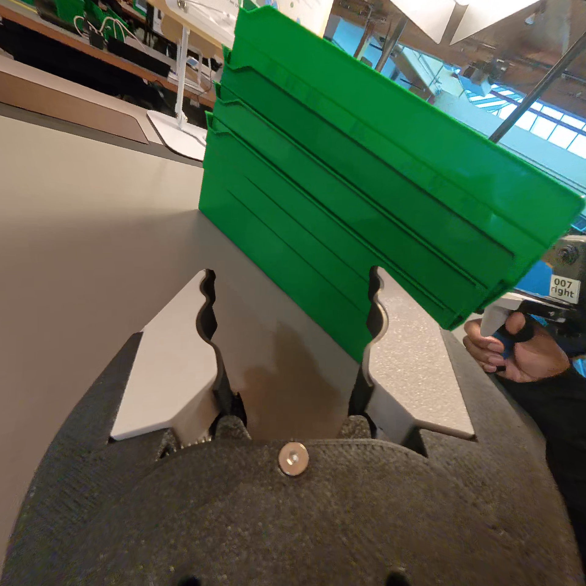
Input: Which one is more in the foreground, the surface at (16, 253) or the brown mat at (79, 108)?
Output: Should be the surface at (16, 253).
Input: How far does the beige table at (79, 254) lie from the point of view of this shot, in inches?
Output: Close to 7 inches.
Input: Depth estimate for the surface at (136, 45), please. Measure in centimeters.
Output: 118 centimeters or so.
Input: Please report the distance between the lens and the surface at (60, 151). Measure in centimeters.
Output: It's about 26 centimeters away.
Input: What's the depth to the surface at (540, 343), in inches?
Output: That's 12 inches.
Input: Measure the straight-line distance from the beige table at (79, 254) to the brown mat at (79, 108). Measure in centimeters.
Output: That's roughly 30 centimeters.
